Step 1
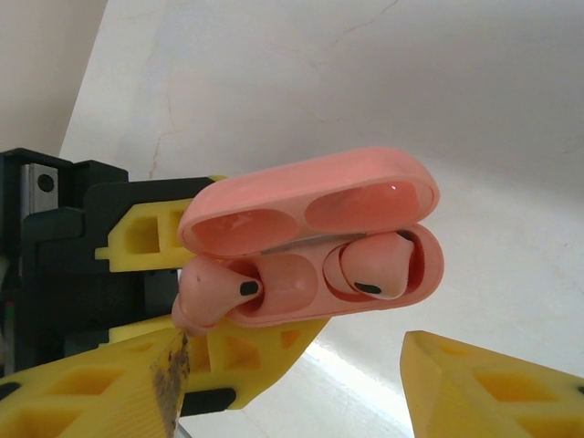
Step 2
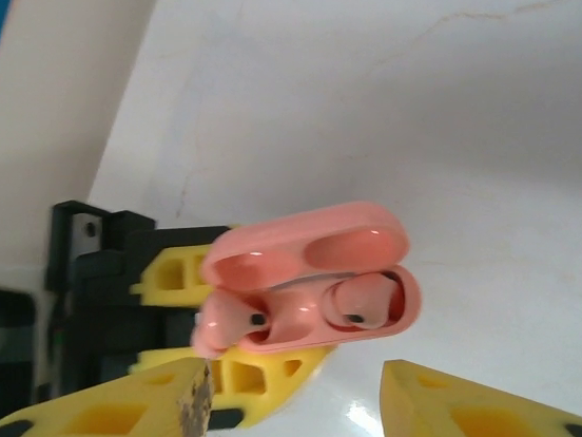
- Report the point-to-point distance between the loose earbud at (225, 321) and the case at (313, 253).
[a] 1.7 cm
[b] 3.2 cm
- b
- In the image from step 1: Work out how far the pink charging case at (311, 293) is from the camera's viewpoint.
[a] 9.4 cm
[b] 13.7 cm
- a
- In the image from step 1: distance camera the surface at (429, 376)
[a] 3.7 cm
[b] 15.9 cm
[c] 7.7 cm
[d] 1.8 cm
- c
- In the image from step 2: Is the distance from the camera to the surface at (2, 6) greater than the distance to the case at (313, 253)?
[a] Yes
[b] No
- a
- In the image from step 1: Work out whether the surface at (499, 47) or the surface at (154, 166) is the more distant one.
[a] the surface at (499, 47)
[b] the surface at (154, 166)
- b
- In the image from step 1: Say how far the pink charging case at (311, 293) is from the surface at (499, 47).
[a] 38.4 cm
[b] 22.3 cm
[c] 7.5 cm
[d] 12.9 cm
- b
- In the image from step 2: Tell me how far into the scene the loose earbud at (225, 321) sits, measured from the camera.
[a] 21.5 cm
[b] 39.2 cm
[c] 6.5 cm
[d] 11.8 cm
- d
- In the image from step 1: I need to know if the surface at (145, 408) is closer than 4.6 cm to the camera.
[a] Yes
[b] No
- b
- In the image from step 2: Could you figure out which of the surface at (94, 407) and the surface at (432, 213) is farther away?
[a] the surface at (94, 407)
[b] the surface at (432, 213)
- b
